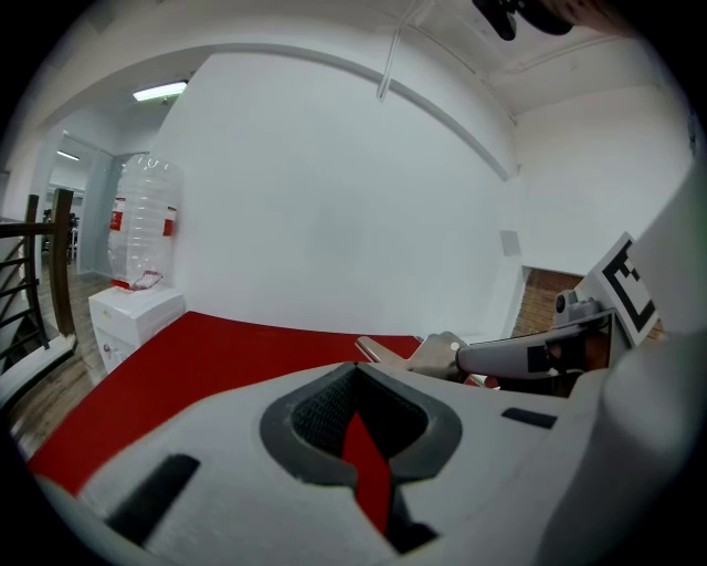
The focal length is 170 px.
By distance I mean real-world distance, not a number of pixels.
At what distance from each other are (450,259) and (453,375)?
96.0cm

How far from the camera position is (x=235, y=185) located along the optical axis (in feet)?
1.724

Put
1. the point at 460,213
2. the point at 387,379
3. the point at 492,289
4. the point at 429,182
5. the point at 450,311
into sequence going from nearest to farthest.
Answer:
the point at 387,379, the point at 429,182, the point at 460,213, the point at 450,311, the point at 492,289

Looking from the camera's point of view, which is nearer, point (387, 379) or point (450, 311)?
point (387, 379)

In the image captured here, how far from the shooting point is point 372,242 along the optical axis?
751 millimetres

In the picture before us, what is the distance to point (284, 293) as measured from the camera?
0.669 m

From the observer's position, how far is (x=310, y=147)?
586 millimetres

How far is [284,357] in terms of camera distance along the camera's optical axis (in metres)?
0.503

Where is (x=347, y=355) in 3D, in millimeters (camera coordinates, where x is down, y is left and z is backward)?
(282, 24, -610)

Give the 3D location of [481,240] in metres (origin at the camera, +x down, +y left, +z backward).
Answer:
(-0.300, -0.911, -1.004)

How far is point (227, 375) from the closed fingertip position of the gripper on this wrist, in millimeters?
459

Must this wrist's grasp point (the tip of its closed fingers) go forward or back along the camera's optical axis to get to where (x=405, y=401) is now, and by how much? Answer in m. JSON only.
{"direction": "back", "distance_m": 0.050}

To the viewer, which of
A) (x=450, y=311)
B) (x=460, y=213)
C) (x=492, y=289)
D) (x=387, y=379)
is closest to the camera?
(x=387, y=379)

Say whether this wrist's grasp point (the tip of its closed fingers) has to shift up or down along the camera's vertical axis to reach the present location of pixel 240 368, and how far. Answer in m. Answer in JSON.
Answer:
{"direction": "down", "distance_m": 0.191}

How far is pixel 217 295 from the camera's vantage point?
0.578 meters

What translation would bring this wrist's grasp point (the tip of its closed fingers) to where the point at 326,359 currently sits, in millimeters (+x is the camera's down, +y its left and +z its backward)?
(220, 104, -443)

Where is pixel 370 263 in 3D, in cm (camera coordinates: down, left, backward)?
(-8.7, -7.9, -76.7)

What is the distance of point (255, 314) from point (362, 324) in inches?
19.57

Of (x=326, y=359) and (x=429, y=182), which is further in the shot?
(x=429, y=182)

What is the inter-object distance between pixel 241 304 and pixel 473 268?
1377mm

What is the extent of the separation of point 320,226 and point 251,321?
0.504 metres

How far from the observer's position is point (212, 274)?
55.9 centimetres

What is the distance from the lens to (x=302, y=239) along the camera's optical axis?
25.69 inches

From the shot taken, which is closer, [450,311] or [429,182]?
[429,182]

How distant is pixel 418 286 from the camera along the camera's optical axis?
87.9 cm

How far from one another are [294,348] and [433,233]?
0.883 metres

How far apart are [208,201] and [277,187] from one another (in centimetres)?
29.3
